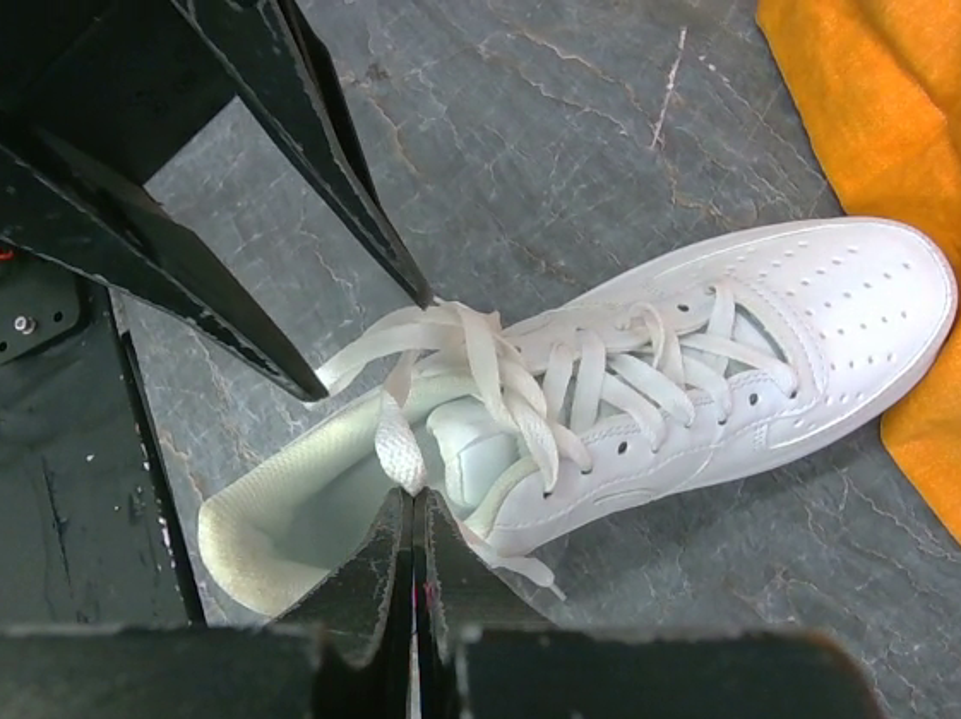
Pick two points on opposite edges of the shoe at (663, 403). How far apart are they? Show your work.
Real size: about 26.0 cm
Endpoints: (201, 510), (942, 340)
Size in the image = sqrt((942 - 201)^2 + (510 - 340)^2) = 760 px
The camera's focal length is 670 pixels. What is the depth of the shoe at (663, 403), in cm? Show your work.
Depth = focal length * real size / size in the image = 670 * 26.0 / 760 = 22.9 cm
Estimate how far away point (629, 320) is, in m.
0.226
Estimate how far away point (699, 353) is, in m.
0.220
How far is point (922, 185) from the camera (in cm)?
25.6
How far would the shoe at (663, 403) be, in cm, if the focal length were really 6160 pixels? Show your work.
Depth = focal length * real size / size in the image = 6160 * 26.0 / 760 = 210.7 cm
